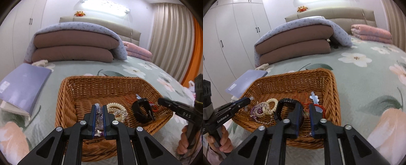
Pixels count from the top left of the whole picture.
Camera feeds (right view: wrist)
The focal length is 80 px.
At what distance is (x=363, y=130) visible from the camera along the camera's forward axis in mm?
110

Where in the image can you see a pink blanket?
(370, 33)

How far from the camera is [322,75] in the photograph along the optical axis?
0.691 feet

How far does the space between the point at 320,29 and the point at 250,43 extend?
1.321 metres

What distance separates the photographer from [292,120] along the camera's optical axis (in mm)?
80

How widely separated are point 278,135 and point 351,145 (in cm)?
6.1

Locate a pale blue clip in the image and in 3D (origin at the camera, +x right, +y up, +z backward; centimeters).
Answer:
(313,98), at (2.4, -4.0, -19.8)

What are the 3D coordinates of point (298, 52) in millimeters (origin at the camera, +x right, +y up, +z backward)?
(-42, 214, -540)

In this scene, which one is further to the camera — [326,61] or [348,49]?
[348,49]

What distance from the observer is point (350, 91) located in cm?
20.6

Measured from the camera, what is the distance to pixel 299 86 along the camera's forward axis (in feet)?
0.798

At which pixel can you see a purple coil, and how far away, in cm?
(257, 110), 18.8 cm

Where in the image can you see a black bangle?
(285, 104)

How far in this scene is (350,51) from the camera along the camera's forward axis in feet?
1.520

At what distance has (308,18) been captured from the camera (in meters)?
0.422

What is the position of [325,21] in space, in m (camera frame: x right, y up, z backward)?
(0.140, 0.409, -0.410)

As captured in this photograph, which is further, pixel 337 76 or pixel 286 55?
pixel 286 55

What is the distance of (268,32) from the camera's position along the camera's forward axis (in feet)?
1.648

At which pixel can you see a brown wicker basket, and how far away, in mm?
(331, 89), 148 mm

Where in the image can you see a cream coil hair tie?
[270, 106]

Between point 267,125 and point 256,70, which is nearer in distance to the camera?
point 267,125

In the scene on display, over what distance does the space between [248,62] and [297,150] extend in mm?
1450

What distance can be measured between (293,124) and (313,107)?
41 millimetres
